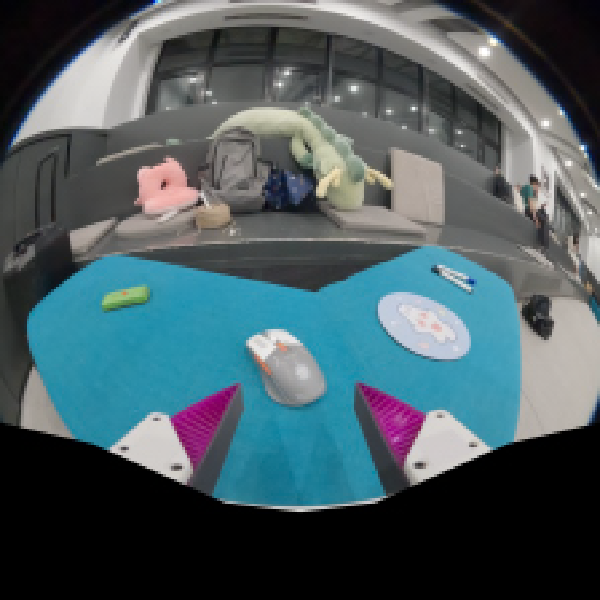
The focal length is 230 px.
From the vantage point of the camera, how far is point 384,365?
0.30m

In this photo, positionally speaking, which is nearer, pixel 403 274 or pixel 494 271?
pixel 403 274

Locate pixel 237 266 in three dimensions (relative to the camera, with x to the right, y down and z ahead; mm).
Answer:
(-208, -108, 749)

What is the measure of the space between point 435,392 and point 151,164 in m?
1.45

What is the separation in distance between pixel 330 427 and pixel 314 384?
5.2 centimetres

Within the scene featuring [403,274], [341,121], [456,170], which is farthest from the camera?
[456,170]

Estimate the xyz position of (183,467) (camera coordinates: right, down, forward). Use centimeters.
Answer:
(-4.3, 6.3, 6.1)

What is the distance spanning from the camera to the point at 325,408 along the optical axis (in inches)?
9.68

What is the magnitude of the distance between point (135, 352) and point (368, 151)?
1462 millimetres

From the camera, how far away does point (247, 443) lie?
20.2 cm

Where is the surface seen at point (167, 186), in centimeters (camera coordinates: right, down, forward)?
(-66.8, -56.8, 93.5)

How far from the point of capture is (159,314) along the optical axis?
1.198ft

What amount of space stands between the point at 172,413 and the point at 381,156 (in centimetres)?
154.9

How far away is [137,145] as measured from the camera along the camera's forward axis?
3.702 ft

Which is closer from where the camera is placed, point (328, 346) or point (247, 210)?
point (328, 346)

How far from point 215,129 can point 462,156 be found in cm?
249.6

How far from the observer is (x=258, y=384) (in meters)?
0.27

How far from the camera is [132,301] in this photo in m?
0.37

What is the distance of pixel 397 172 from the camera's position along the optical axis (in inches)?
46.94

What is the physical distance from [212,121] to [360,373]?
5.989ft

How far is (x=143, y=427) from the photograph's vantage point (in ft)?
0.26

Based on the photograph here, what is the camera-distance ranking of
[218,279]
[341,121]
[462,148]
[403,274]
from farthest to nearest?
1. [462,148]
2. [341,121]
3. [403,274]
4. [218,279]

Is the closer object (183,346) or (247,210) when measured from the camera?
(183,346)
